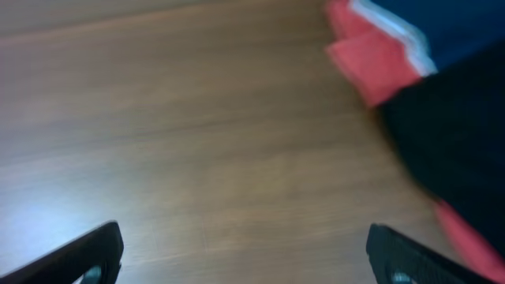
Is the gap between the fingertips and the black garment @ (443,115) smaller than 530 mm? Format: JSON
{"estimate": true}
